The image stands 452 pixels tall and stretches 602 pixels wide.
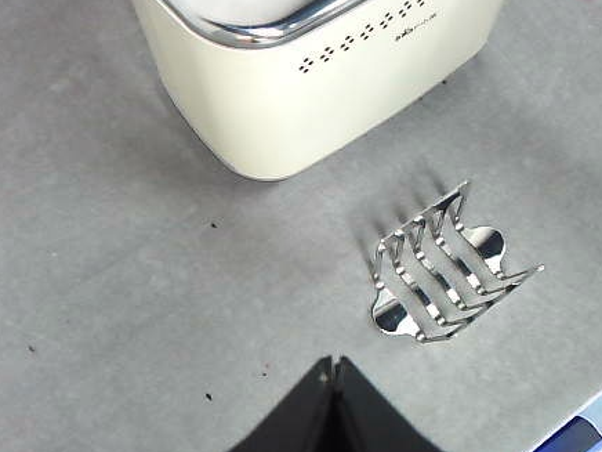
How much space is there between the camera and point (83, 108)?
1.661ft

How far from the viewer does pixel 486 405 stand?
0.419 meters

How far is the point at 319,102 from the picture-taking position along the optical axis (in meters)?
0.385

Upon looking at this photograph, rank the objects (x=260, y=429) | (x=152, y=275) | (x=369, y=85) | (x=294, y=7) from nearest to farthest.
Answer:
(x=260, y=429), (x=294, y=7), (x=369, y=85), (x=152, y=275)

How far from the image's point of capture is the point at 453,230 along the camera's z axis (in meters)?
0.465

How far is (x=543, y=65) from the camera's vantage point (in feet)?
1.687

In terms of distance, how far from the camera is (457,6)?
39.9cm

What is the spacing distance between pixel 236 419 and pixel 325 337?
81 millimetres

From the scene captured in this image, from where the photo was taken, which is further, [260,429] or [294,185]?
[294,185]

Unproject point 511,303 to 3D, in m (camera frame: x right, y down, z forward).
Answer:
(0.152, 0.056, 0.444)

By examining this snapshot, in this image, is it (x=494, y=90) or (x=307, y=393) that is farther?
(x=494, y=90)

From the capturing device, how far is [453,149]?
48.8 cm

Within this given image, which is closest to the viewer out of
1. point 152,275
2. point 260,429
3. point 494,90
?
point 260,429

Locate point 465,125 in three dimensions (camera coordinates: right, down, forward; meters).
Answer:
(0.131, -0.080, 0.496)

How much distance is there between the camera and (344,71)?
0.371m

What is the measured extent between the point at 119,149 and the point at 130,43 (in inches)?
3.83

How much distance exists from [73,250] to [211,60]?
20.5cm

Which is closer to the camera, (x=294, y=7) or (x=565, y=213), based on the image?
(x=294, y=7)

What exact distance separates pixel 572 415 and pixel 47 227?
0.394m

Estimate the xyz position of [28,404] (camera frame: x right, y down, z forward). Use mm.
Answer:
(-181, 119, 424)

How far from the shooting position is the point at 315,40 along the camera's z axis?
32.5 centimetres

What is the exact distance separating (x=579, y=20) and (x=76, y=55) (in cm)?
41.8

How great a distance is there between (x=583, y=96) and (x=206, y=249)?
1.066 feet
